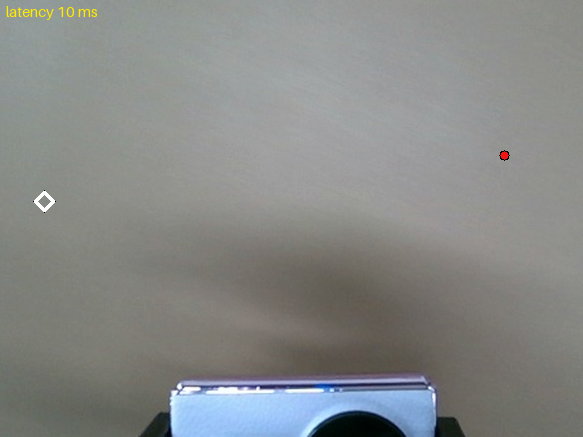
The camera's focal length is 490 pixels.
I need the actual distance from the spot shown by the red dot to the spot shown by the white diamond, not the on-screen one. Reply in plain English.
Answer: The distance from the spot shown by the red dot to the spot shown by the white diamond is 23.1 centimeters.
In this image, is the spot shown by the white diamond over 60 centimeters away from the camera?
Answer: No
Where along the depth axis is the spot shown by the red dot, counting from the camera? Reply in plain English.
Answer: The z-distance from the camera to the spot shown by the red dot is 23.0 centimeters.
